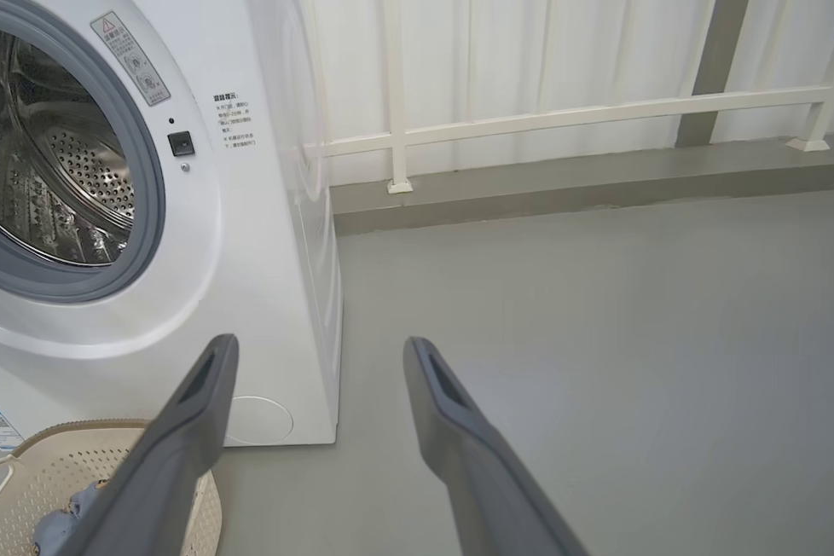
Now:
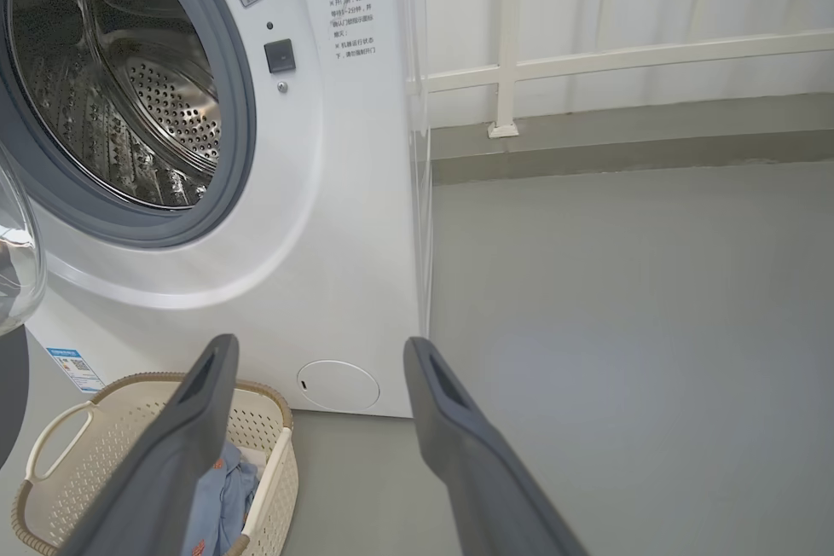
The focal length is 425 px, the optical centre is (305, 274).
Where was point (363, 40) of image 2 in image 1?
[245, 135]
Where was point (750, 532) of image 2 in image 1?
[596, 513]
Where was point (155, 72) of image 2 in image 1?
[76, 139]
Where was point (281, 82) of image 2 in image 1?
[184, 163]
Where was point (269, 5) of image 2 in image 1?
[169, 105]
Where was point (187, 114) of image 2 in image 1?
[107, 177]
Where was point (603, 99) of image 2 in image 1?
[481, 158]
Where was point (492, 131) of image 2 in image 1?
[390, 188]
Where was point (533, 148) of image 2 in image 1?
[426, 202]
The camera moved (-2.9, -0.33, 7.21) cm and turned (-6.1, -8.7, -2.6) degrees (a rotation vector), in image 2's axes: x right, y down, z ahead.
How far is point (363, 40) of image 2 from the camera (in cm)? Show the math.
Same point in image 1: (245, 135)
Lens distortion: small
With the camera's turn undone = (245, 135) rotated by (6.1, 8.7, 2.6) degrees = (316, 83)
Parallax in x = 316 − 363 = -47 px
Pixels from centre = 316 − 305 = 11 px
Depth = (focal length × move right − pixels from centre × move ahead) / parallax = (425 × (-2.9) − 11 × 7.21) / (-47) = (-1232.5 − 79.31) / (-47) = -1311.81 / (-47) = 27.9 cm
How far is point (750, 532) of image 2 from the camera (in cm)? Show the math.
Same point in image 1: (596, 513)
Lens distortion: too large to triangulate
Depth ≈ 36.5 cm
